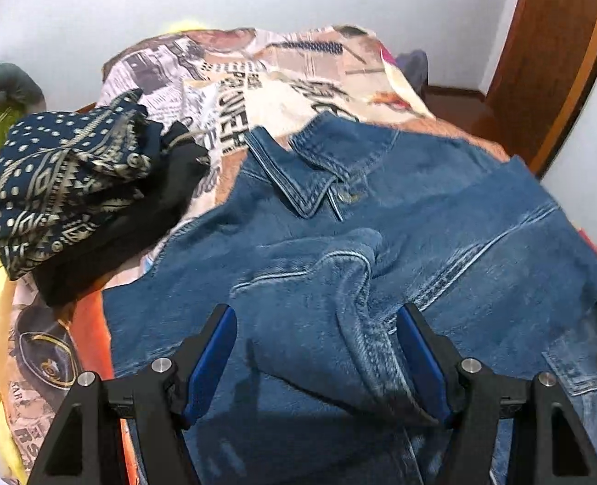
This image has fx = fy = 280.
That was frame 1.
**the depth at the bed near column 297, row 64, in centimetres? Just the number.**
55.2

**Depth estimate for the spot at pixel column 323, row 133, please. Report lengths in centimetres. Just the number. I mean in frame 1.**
26.6

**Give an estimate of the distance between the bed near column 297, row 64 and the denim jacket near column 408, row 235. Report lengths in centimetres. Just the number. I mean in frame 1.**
53.9

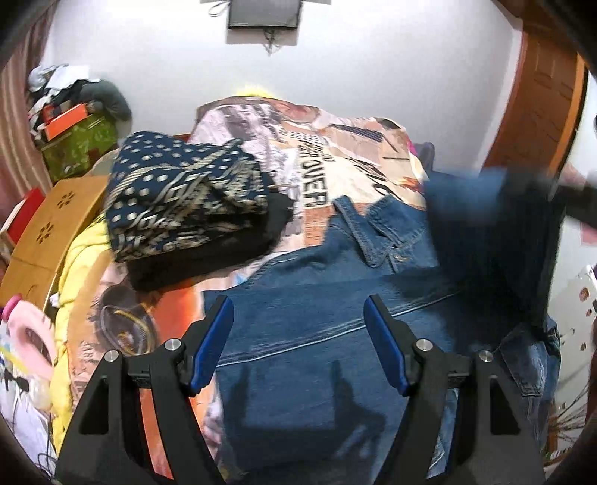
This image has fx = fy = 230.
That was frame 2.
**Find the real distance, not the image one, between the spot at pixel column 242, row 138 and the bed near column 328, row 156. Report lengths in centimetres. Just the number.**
23.1

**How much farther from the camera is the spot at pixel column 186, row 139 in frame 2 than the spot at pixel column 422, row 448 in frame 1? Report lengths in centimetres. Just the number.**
65.3

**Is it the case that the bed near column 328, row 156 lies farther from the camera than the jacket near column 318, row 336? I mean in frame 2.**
Yes

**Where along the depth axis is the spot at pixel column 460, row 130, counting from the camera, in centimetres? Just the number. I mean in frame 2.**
142.0

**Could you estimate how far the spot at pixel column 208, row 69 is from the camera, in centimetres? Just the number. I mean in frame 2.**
99.3

